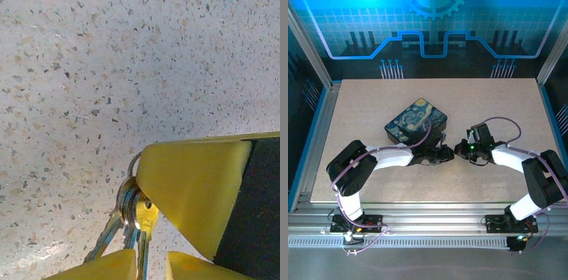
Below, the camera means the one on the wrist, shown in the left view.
How far does the thin silvery metal key located at (143, 253) sit to either side of the jaws? Use a full sentence.
=> The left/right gap between the gripper fingers and the thin silvery metal key located at (143, 253) measures 0.3cm left.
What's the approach-axis offset to the thin silvery metal key located at (143, 253) from the fingertips? Use a full sentence.
=> The approach depth from the fingertips to the thin silvery metal key located at (143, 253) is about 0.8cm.
